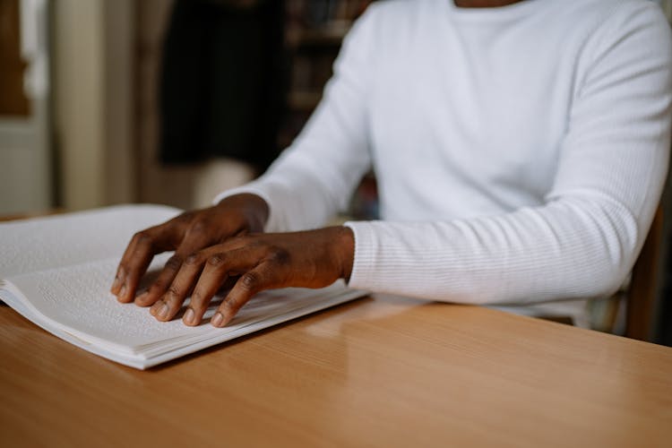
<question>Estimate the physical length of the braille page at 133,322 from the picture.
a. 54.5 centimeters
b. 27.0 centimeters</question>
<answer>b</answer>
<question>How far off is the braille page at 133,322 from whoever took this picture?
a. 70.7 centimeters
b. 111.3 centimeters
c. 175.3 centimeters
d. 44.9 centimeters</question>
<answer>a</answer>
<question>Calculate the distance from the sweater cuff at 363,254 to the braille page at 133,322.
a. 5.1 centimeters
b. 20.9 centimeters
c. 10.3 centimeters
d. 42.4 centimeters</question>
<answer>b</answer>
